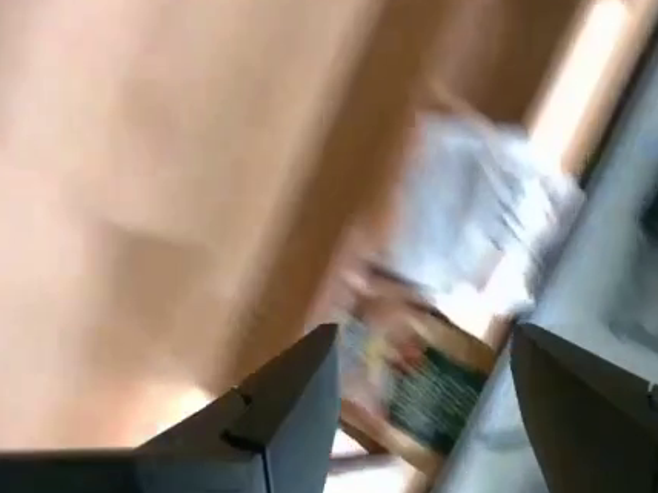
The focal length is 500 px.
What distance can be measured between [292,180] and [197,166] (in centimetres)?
4.1

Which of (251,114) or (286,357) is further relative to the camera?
(251,114)

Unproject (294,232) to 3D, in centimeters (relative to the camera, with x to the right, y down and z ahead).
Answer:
(-1.4, -0.6, 21.4)

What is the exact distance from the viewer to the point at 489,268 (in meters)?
0.19

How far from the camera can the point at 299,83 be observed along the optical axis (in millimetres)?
205

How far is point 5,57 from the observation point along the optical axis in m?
0.15

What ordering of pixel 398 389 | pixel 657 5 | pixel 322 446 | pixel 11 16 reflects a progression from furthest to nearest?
pixel 657 5
pixel 398 389
pixel 11 16
pixel 322 446

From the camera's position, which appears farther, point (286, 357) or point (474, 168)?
point (474, 168)

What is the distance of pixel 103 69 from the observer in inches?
6.52

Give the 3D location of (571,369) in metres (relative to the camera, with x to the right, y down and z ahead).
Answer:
(0.039, 0.020, 0.076)

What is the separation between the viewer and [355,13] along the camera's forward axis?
7.98 inches

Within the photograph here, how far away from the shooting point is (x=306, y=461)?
77 millimetres

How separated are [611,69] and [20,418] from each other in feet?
1.24

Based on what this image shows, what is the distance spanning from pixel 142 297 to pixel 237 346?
0.05 metres

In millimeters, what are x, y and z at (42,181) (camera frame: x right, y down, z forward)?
(-90, -20, 170)

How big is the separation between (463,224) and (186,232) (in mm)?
109

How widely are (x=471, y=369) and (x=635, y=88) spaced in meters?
0.25

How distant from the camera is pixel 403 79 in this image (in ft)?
0.60

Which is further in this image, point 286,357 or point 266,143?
point 266,143

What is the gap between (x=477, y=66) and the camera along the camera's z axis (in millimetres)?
233

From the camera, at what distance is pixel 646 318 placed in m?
2.47

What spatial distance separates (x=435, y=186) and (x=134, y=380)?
0.486 ft

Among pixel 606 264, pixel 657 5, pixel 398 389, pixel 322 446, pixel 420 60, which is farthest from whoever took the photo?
pixel 606 264
